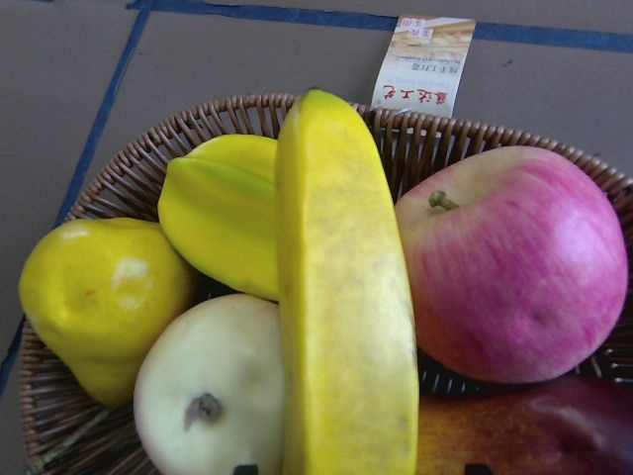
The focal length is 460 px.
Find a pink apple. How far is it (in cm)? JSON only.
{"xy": [519, 272], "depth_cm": 13.3}
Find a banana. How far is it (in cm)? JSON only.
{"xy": [352, 396], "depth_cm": 13.1}
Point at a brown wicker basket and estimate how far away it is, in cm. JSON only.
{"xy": [418, 143], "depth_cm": 20.4}
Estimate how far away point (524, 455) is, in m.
0.146
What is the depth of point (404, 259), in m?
0.146
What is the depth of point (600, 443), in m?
0.141
